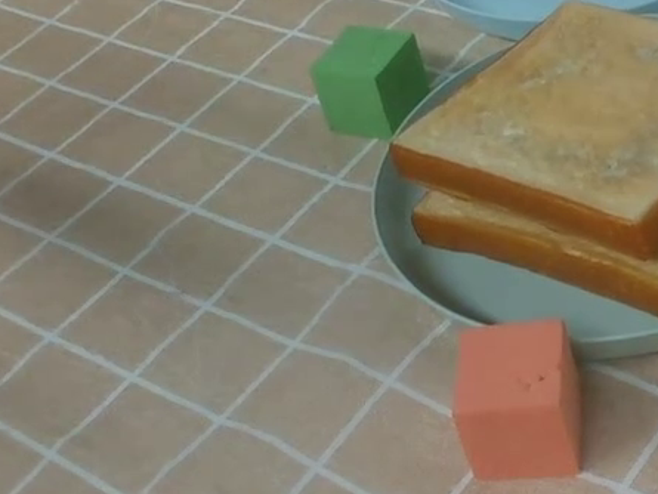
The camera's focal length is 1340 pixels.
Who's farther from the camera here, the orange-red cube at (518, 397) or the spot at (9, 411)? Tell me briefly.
Farther: the spot at (9, 411)

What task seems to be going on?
It looks like a tabletop pick-and-place task, though no object is being held or moved in view.

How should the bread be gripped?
Gently, without squashing it.

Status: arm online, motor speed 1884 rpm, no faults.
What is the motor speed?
The motor speed is 1884 rpm.

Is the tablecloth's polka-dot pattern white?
The surface has no polka dots; it has a grid of pale lines.

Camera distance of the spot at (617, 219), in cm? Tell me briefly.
43 centimeters, roughly.

